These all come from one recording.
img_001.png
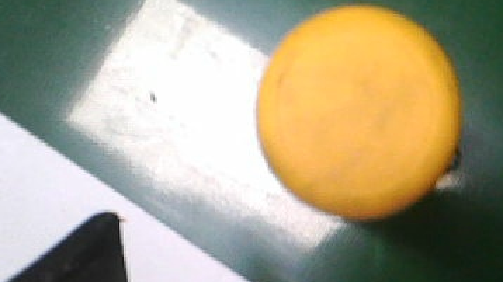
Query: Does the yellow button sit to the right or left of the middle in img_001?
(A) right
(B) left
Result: (A)
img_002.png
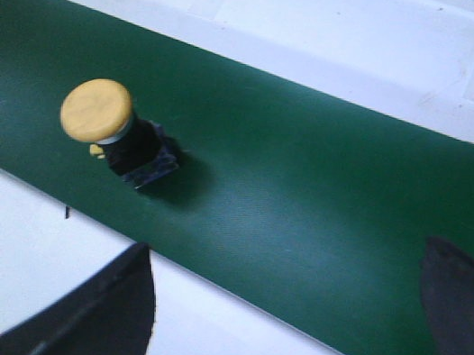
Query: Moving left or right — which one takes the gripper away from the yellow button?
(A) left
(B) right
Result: (B)
